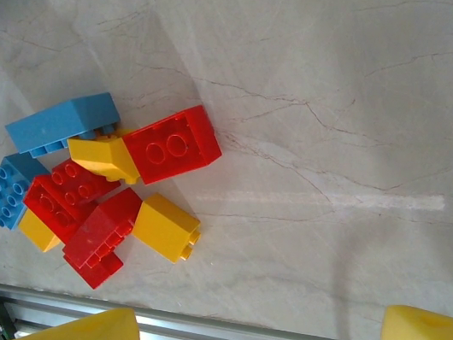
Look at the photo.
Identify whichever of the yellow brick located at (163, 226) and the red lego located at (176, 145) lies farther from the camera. the yellow brick
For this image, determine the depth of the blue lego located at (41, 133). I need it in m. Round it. 0.20m
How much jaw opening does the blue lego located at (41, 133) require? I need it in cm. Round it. 2cm
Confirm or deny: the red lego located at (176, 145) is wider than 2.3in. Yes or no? no
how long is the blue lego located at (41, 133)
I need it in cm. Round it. 7cm
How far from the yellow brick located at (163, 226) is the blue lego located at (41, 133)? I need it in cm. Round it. 9cm
